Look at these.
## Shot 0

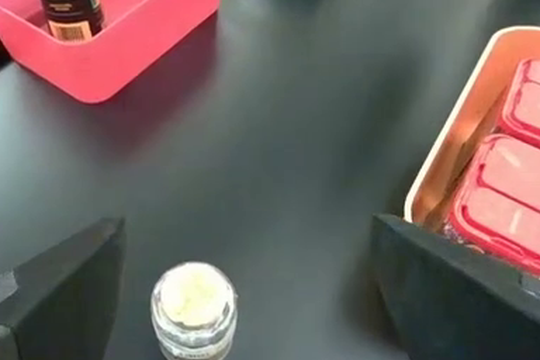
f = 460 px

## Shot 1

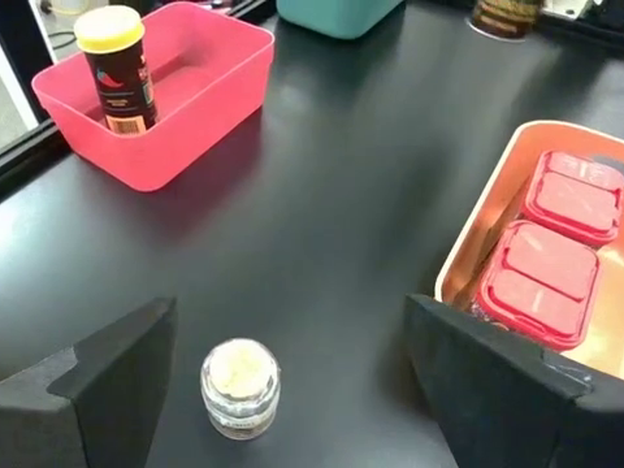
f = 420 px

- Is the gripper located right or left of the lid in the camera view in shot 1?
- left
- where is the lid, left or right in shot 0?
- right
